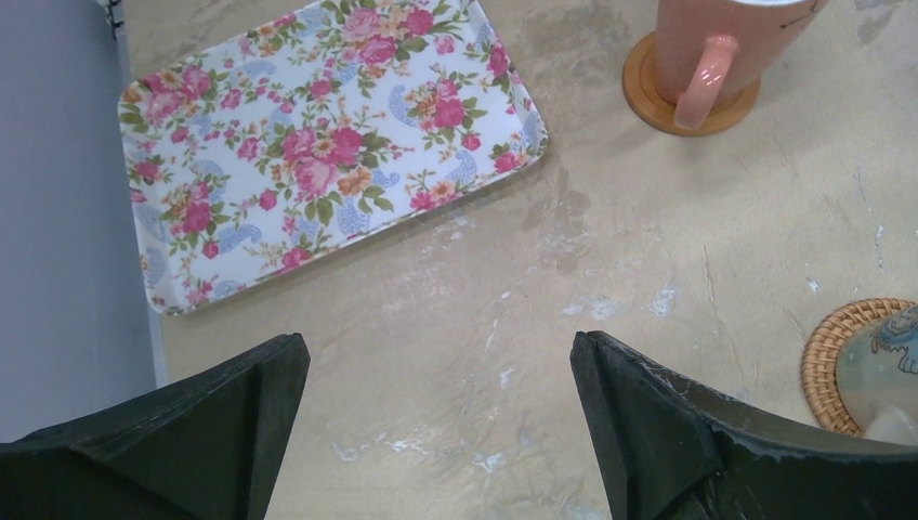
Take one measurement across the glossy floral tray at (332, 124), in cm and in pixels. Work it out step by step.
Real size ≈ 29.8 cm
Edge pixels: (133, 209), (503, 50)
Size in the image = √((503 − 133)² + (209 − 50)²) = 403 px
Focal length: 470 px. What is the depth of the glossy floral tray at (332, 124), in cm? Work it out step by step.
Distance from the camera = focal length × real size / size in the image = 470 × 29.8 / 403 = 34.8 cm
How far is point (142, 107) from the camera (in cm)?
38.1
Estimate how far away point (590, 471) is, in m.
0.26
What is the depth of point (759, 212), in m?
0.29
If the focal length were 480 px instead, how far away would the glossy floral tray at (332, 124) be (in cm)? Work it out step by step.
Distance from the camera = focal length × real size / size in the image = 480 × 29.8 / 403 = 35.5 cm
